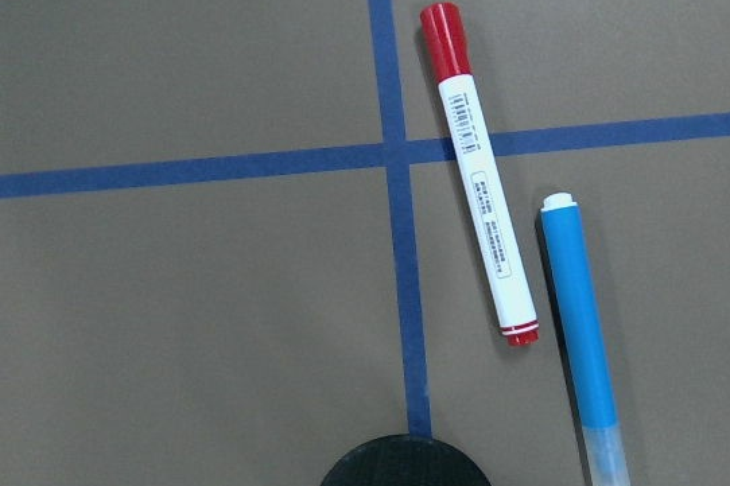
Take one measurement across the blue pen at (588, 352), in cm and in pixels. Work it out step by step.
Actual span ≈ 1.4 cm
Opposite edges: (569, 356), (604, 349)
Span in pixels = √((604 − 569)² + (356 − 349)²) = 36 px
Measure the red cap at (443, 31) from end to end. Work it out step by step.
Actual span ≈ 2.9 cm
Opposite edges: (436, 4), (455, 74)
Span in pixels = √((455 − 436)² + (74 − 4)²) = 73 px
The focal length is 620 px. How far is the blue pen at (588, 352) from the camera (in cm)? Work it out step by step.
Depth = focal length × actual span / span in pixels = 620 × 1.4 / 36 = 24.1 cm
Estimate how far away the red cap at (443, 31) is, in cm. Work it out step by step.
Depth = focal length × actual span / span in pixels = 620 × 2.9 / 73 = 24.6 cm
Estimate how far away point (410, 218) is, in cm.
26.5
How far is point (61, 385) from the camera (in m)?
0.264
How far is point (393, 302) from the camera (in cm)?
26.5
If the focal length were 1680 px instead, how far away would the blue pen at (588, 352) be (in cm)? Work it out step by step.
Depth = focal length × actual span / span in pixels = 1680 × 1.4 / 36 = 65.3 cm
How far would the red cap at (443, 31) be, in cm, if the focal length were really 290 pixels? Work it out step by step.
Depth = focal length × actual span / span in pixels = 290 × 2.9 / 73 = 11.5 cm
